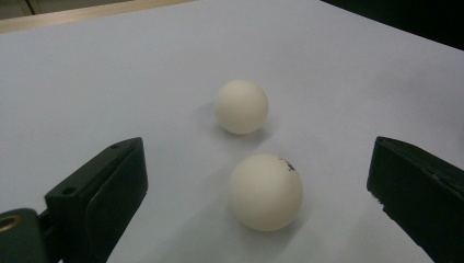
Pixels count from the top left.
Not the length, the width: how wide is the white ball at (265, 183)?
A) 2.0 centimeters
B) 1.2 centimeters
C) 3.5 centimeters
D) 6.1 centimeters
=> C
